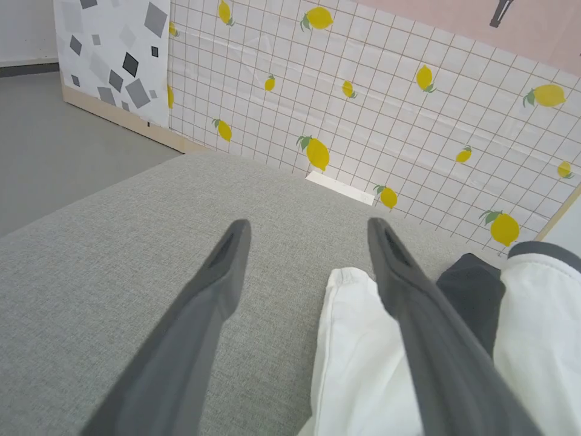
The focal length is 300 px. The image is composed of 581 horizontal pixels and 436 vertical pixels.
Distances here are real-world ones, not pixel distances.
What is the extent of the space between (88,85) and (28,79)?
0.524 m

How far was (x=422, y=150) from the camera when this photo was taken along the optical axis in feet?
2.583

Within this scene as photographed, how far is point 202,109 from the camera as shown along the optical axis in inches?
38.55

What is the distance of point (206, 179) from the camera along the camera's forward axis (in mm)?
382

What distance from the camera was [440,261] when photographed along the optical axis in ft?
1.093

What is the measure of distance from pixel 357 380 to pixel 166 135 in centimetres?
109.5

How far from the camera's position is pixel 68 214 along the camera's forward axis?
274 mm

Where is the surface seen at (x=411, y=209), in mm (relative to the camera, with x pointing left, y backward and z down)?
(-359, -875, -27)

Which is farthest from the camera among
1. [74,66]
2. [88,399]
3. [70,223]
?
[74,66]

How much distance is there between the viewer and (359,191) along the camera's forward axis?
90.3 cm

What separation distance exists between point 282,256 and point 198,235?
0.083m

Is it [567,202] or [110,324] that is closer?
[110,324]

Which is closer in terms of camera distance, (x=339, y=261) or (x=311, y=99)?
(x=339, y=261)

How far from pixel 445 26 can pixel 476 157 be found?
324 millimetres

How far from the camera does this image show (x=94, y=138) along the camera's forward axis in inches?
41.88

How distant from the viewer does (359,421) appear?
0.600 ft

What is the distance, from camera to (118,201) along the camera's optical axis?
30.7cm

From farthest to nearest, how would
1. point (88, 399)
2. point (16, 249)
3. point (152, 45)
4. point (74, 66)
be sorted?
1. point (74, 66)
2. point (152, 45)
3. point (16, 249)
4. point (88, 399)

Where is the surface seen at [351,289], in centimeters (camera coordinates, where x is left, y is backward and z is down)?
(-5.5, -26.6, 6.4)

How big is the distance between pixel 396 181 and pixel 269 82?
0.469m

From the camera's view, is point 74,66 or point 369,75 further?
point 74,66

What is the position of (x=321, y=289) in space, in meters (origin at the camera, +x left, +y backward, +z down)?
(-0.027, -0.260, 0.061)

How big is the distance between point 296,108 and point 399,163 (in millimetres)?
336
